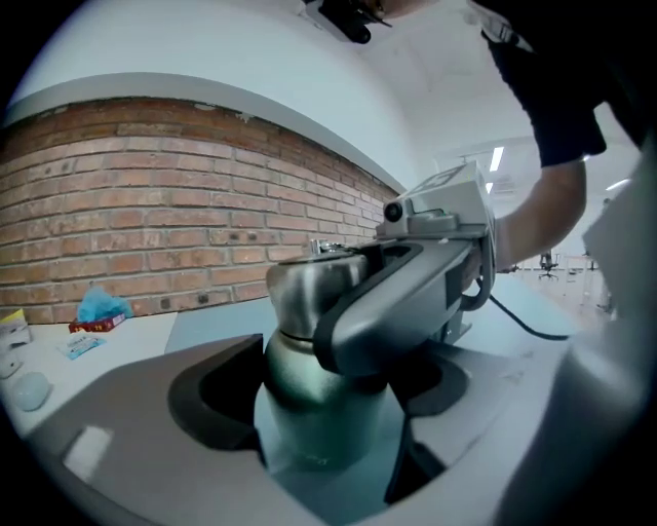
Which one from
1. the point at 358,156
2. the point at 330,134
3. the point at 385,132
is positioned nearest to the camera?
the point at 330,134

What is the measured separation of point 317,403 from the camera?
7.3cm

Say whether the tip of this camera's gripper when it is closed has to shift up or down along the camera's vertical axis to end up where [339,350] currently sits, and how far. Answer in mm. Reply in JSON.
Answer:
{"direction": "up", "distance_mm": 28}

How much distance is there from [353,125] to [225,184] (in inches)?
27.23

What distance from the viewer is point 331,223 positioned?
0.720 m

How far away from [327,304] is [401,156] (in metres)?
1.544

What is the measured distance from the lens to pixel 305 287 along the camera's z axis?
2.38 inches

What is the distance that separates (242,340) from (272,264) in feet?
1.492

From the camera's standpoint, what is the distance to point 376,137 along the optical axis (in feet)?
2.627

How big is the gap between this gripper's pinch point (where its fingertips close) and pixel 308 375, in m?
0.039

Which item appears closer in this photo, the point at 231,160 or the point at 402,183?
the point at 231,160

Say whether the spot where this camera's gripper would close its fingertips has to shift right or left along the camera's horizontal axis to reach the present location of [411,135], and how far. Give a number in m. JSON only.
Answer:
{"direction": "right", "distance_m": 1.070}

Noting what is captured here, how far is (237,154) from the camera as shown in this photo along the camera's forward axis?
0.420 metres

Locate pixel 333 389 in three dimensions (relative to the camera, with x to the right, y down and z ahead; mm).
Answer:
(4, 72, 73)

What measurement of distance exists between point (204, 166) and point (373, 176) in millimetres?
1004

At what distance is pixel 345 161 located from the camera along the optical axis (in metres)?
0.790

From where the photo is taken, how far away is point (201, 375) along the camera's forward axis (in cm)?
4.9

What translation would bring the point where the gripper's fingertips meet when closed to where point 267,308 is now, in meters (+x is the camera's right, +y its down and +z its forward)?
(-0.171, 0.075, 0.303)

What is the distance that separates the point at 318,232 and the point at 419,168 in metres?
1.689

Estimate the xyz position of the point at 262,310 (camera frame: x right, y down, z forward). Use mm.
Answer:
(-172, 130, 397)

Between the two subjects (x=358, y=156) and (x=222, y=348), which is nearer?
(x=222, y=348)

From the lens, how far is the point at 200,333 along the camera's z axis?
252 millimetres

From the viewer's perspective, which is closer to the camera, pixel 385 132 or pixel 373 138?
pixel 373 138

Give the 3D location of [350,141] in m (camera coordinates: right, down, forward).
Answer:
(0.118, -0.572, 0.614)

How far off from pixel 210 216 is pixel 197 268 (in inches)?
6.15

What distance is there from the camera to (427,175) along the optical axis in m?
1.437

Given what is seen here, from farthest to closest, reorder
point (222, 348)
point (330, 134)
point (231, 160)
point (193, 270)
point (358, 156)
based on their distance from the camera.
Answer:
point (358, 156) > point (330, 134) > point (231, 160) > point (193, 270) > point (222, 348)
